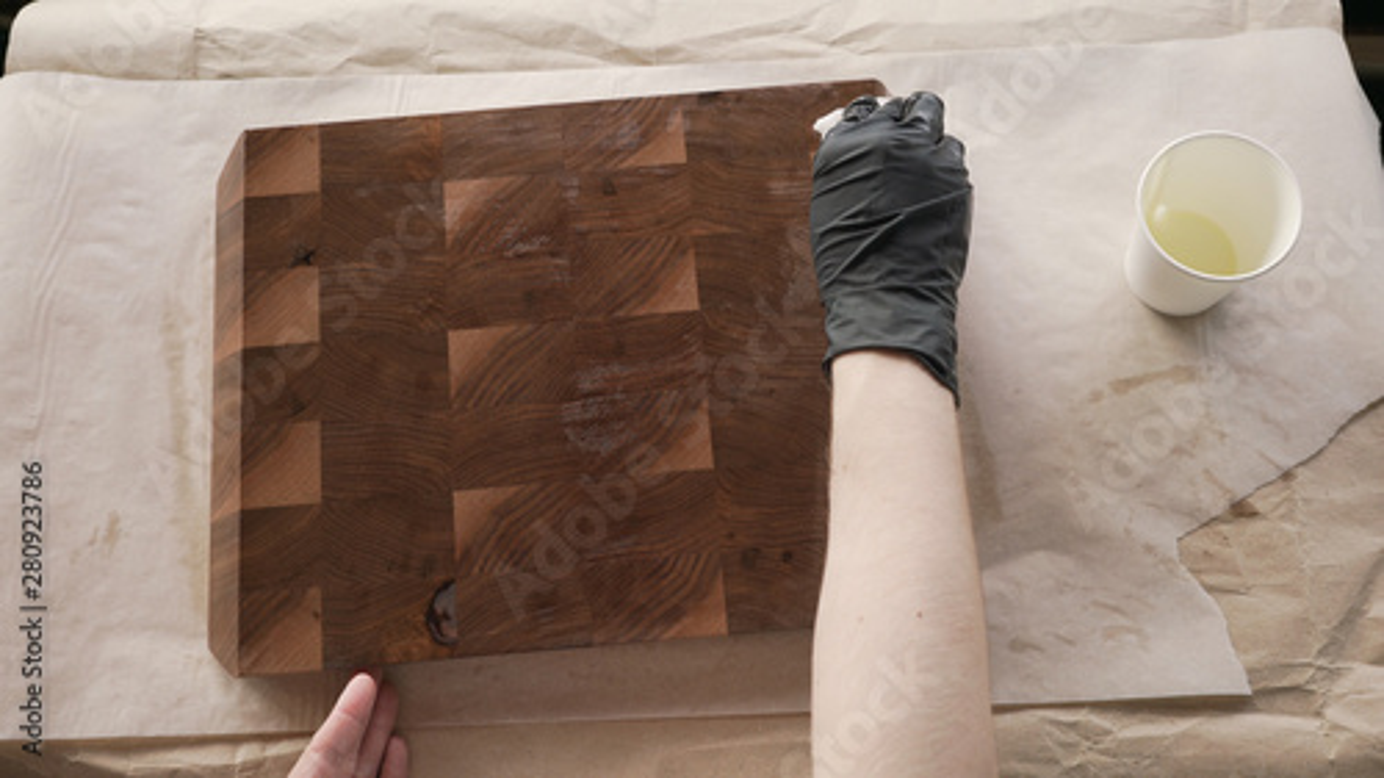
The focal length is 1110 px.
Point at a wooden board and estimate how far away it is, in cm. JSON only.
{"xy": [516, 383], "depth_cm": 58.8}
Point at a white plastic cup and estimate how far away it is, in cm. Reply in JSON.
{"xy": [1211, 220], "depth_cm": 59.2}
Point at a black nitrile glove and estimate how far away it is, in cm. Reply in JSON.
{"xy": [892, 231], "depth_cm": 57.7}
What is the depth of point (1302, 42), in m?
0.665
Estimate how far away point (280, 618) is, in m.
0.575
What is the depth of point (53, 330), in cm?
64.5
